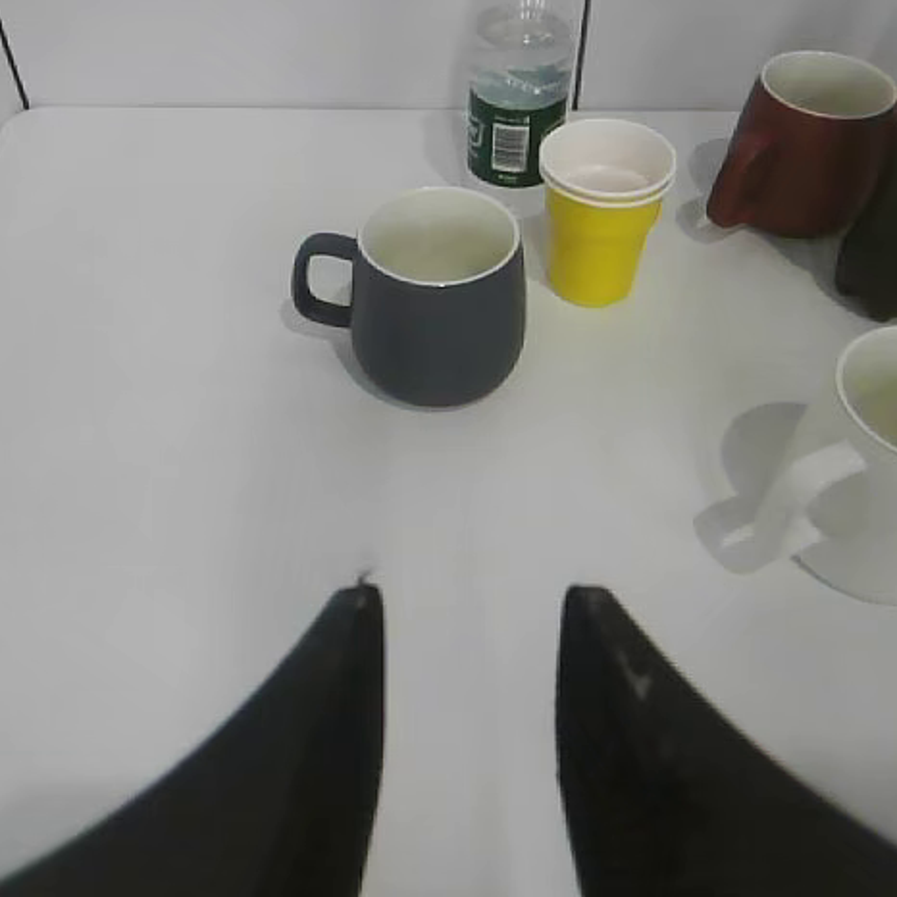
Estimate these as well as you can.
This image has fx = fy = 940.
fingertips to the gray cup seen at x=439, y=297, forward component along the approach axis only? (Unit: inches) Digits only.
12.3

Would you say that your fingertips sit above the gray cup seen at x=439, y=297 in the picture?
no

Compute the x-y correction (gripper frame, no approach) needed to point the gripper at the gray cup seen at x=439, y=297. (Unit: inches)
left by 0.3, down by 1.3

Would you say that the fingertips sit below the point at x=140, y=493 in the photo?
yes

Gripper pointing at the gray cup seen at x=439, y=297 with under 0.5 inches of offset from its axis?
no

